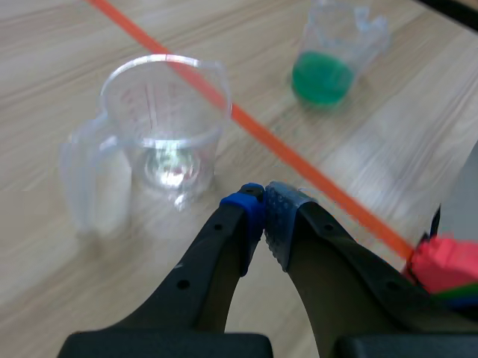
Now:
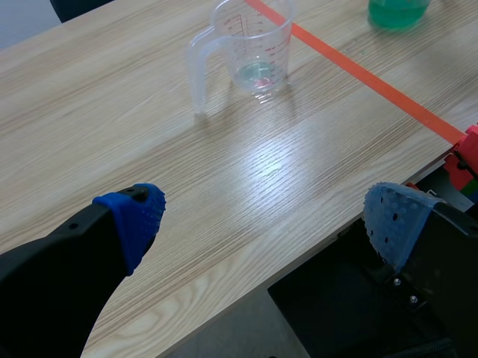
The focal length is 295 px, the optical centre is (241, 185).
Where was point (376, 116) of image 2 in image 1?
hidden
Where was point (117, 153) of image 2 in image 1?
out of view
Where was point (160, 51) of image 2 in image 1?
[5, 110]
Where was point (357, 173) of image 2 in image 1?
hidden
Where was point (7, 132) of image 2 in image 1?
out of view
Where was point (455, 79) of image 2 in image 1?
[389, 173]
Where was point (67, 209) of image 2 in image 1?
out of view
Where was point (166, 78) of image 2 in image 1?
[18, 162]
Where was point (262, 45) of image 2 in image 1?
[189, 149]
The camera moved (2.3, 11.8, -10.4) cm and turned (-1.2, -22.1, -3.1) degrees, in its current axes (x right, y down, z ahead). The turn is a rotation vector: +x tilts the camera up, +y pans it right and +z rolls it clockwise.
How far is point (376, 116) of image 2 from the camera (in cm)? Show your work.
Same point in image 1: hidden, so can't triangulate
Depth ~ 32.9 cm
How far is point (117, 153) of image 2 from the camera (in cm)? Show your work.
Same point in image 1: out of view, so can't triangulate
Depth ~ 35.5 cm
